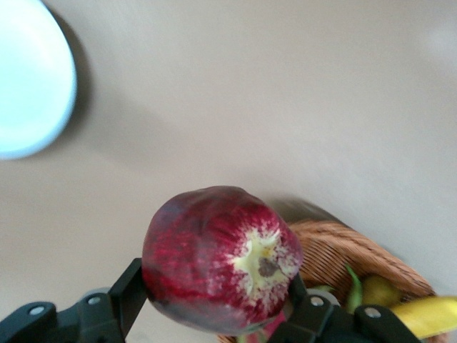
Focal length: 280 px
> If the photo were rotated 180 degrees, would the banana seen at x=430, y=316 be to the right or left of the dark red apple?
left
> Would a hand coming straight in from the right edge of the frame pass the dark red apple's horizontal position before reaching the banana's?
no
